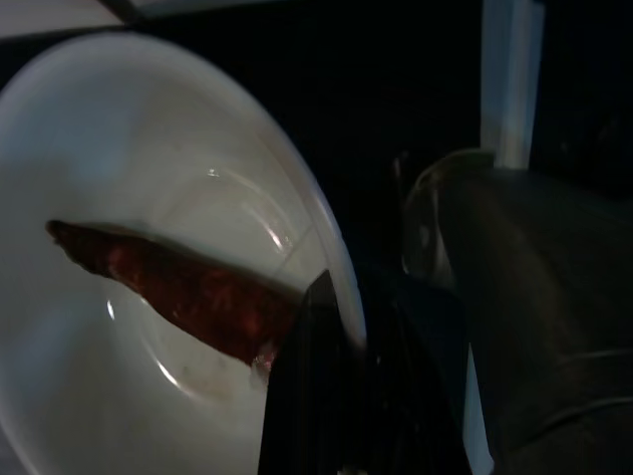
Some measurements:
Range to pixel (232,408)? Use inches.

5.9

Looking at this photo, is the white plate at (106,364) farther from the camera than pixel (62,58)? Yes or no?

yes

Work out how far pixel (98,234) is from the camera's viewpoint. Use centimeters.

14.6

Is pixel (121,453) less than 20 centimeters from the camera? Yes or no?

yes

